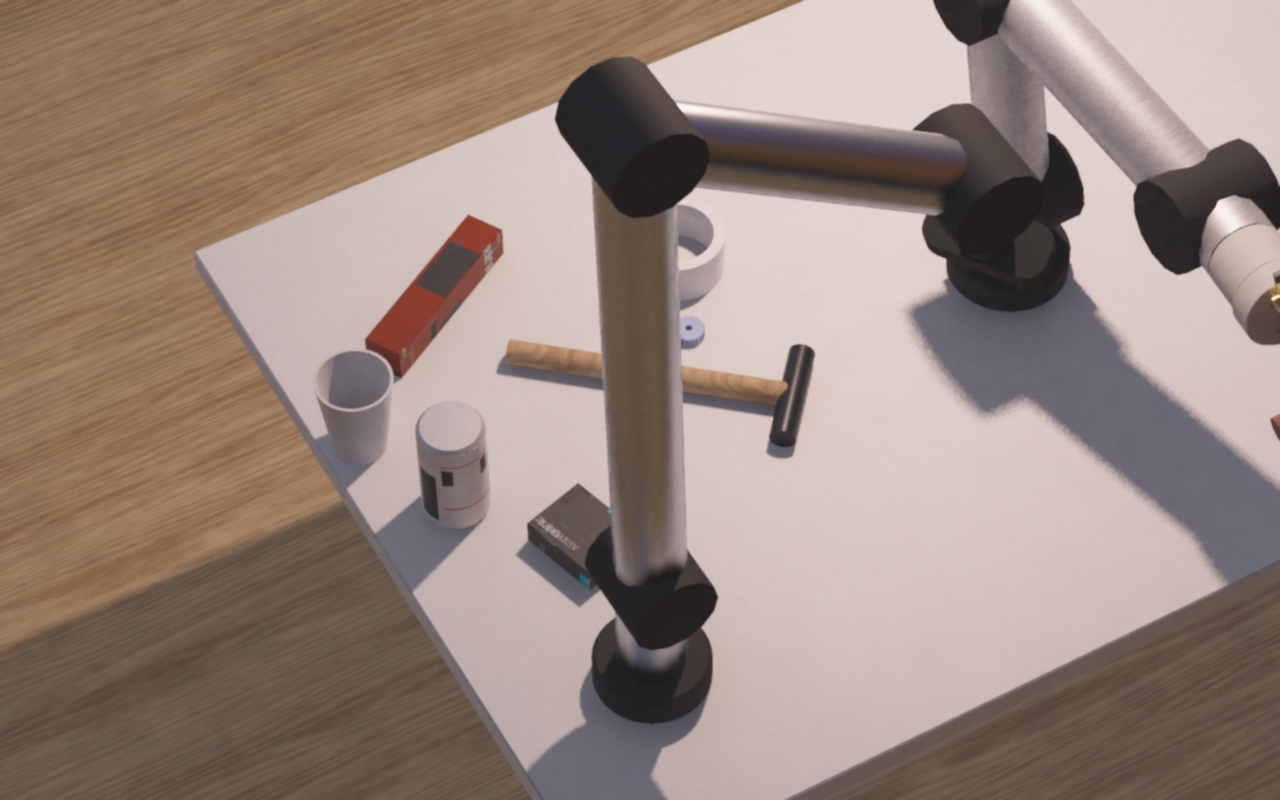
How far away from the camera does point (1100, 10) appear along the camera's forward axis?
13.064ft

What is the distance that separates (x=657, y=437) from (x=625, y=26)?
1.854 meters

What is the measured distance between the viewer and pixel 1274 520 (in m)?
3.560

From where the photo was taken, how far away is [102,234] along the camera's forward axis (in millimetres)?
4680

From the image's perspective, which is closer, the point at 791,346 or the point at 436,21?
the point at 791,346

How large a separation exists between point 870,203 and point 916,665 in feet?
2.080

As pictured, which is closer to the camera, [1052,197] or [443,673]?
[1052,197]

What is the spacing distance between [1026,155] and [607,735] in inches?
27.67

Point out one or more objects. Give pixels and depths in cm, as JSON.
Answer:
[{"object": "can", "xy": [453, 464], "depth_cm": 347.7}]

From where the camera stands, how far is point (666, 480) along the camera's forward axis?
317.2 centimetres

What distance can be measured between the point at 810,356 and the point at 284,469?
0.992m

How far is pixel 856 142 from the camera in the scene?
2.946m

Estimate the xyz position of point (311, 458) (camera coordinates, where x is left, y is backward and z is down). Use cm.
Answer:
(39.4, -445.7, 7.0)

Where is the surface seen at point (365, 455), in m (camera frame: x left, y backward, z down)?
(0.266, -3.597, 0.054)

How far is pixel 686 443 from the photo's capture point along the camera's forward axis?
3624 mm

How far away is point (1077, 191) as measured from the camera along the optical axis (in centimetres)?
364.6

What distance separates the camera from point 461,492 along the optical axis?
351.3 centimetres

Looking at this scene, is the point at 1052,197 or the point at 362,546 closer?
the point at 1052,197
